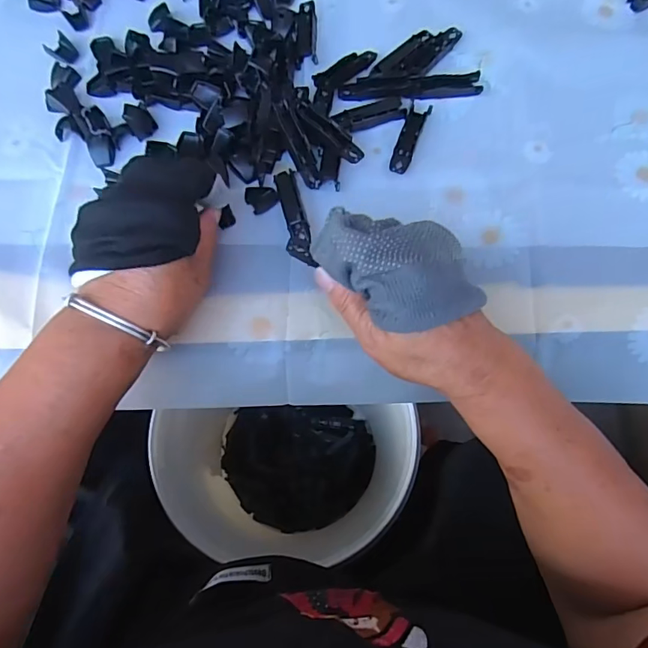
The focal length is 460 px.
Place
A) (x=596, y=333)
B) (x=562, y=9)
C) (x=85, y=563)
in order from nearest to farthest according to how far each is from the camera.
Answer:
(x=596, y=333) < (x=85, y=563) < (x=562, y=9)

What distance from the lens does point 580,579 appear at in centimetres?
26.8

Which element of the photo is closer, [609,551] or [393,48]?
[609,551]

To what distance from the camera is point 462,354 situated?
0.268 meters

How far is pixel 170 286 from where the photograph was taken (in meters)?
0.290

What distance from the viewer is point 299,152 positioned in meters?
0.367

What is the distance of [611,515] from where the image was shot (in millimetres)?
252

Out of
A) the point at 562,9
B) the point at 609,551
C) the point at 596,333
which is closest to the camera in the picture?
the point at 609,551

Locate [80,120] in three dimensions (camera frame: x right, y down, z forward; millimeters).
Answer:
(-188, -156, 386)

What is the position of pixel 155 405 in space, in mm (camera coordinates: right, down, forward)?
(-125, 62, 349)

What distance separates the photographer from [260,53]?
405mm

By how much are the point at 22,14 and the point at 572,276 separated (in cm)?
50.6

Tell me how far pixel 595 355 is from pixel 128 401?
0.341m

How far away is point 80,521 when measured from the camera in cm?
43.0

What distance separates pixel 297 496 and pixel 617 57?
2.202 ft

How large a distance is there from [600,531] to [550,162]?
272 millimetres

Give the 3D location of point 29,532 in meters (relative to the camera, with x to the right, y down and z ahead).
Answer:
(-0.156, 0.111, 0.248)

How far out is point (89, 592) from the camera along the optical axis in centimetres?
35.7

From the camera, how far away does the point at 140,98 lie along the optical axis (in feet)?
1.317

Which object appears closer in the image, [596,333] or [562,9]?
[596,333]

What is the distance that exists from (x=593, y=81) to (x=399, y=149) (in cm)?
17.6

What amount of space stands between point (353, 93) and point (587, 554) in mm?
376

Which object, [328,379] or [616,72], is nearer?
[328,379]
